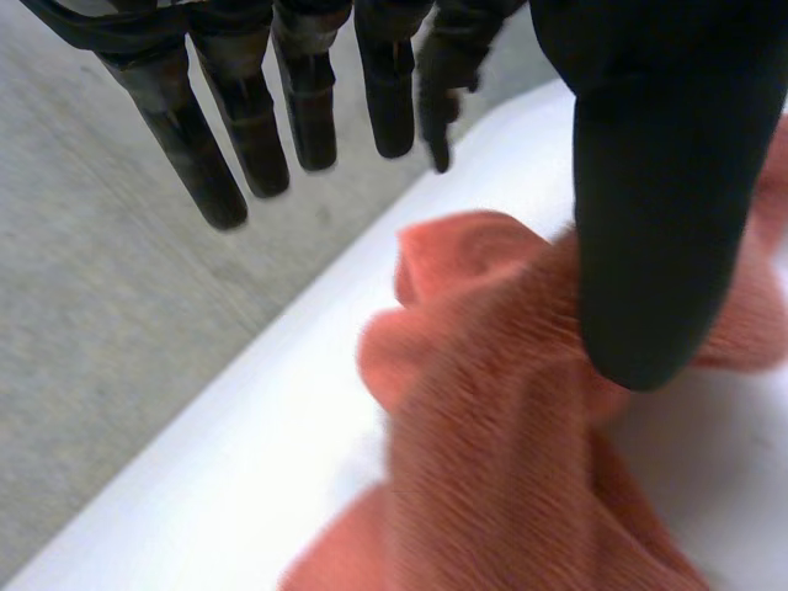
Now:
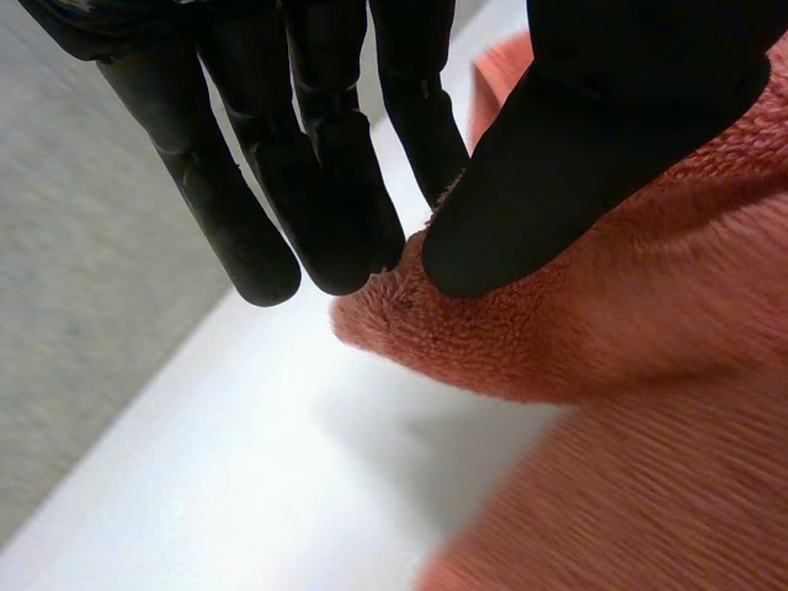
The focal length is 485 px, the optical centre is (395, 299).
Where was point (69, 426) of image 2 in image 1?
[86, 470]
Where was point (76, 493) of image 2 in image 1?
[85, 528]
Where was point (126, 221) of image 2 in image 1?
[152, 305]
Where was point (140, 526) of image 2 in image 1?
[133, 556]
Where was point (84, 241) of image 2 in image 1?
[117, 320]
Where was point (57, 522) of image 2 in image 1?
[66, 551]
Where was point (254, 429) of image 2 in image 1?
[226, 485]
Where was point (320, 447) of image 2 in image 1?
[267, 503]
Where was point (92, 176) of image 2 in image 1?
[131, 270]
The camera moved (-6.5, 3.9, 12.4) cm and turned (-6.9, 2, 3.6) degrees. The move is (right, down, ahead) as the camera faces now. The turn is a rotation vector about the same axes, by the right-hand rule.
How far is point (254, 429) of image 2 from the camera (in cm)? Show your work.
Match in image 1: (226, 485)
Lens distortion: small
Without the rotation = (226, 485) rotated by (6.9, -2, -3.6) degrees = (224, 433)
Disparity in x = 224 - 254 = -30 px
Pixels from centre = 224 - 395 = -171 px
Depth = (focal length * move right - pixels from centre * move ahead) / disparity = (485 * (-6.5) - (-171) * 12.4) / (-30) = (-3152.5 - (-2120.4)) / (-30) = -1032.1 / (-30) = 34.4 cm
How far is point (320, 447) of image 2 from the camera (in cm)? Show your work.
Match in image 1: (267, 503)
Lens distortion: small
Without the rotation = (267, 503) rotated by (6.9, -2, -3.6) degrees = (265, 447)
Disparity in x = 265 - 320 = -55 px
Pixels from centre = 265 - 395 = -130 px
Depth = (focal length * move right - pixels from centre * move ahead) / disparity = (485 * (-6.5) - (-130) * 12.4) / (-55) = (-3152.5 - (-1612)) / (-55) = -1540.5 / (-55) = 28.0 cm
